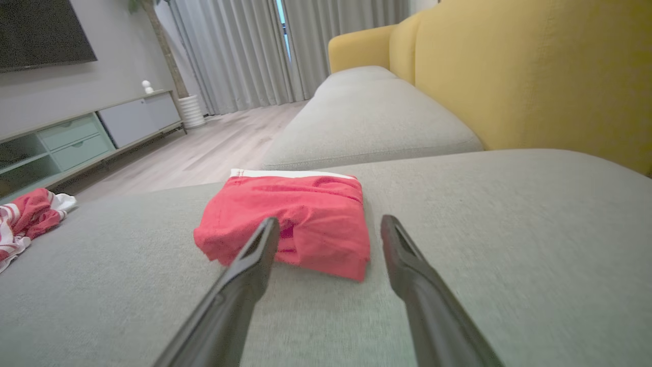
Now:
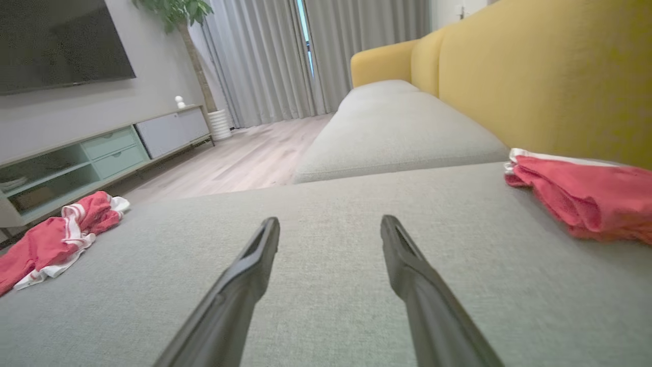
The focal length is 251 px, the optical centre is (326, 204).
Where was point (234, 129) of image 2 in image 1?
[208, 116]
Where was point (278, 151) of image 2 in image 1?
[253, 139]
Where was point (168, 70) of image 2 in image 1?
[133, 52]
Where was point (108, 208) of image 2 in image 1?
[47, 207]
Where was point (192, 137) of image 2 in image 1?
[162, 125]
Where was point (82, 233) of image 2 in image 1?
[16, 237]
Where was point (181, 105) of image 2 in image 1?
[149, 90]
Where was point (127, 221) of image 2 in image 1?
[71, 221]
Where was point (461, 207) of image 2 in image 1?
[421, 203]
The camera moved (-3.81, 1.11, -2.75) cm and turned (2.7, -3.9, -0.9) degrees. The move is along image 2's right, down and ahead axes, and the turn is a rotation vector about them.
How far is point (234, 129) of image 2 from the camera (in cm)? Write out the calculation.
Same point in image 1: (208, 116)
Lens distortion: small
Corrected for the turn = (208, 116) rotated by (-2.7, 3.9, 0.9) degrees = (231, 130)
Shift in x = 231 − 234 = -3 px, too small to triangulate
Depth ≈ 395.4 cm
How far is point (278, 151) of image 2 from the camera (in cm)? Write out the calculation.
Same point in image 1: (253, 139)
Lens distortion: small
Corrected for the turn = (253, 139) rotated by (-2.7, 3.9, 0.9) degrees = (273, 151)
Shift in x = 273 − 278 = -5 px, too small to triangulate
Depth ≈ 224.8 cm
